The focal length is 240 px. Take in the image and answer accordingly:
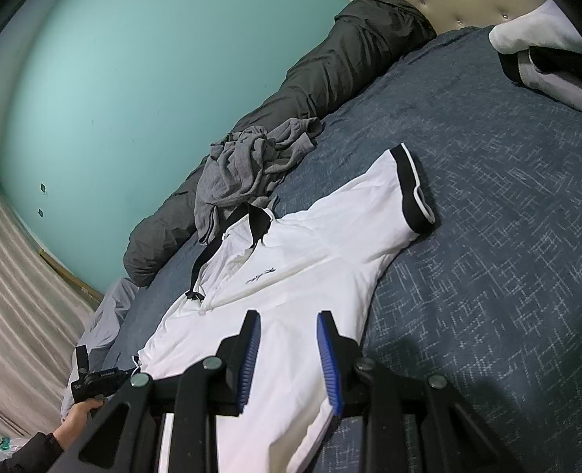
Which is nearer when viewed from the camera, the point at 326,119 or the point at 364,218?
the point at 364,218

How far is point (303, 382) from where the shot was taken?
158mm

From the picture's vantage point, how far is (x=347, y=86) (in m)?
0.674

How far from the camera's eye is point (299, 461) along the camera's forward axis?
0.369 feet

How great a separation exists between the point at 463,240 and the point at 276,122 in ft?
2.504

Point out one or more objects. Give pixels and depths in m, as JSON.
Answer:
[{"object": "long dark grey bolster", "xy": [328, 73], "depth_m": 0.672}, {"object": "dark blue woven bedspread", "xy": [486, 242], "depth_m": 0.133}]

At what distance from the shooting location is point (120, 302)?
4.063ft

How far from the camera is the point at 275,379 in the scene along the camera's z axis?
0.179 meters

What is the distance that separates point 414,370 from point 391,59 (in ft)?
2.897

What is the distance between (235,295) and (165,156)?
1055 millimetres

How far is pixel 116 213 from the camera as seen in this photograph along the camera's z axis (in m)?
1.232

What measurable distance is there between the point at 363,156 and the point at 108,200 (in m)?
1.484

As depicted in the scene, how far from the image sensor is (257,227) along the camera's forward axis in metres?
0.457

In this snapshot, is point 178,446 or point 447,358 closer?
point 178,446

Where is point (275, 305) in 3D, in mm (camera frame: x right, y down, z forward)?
(-17, 76, 260)

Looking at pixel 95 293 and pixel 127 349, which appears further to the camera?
pixel 95 293

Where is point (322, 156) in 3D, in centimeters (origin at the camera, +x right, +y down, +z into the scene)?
(7.0, -18.1, 52.8)

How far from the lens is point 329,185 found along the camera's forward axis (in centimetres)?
39.9
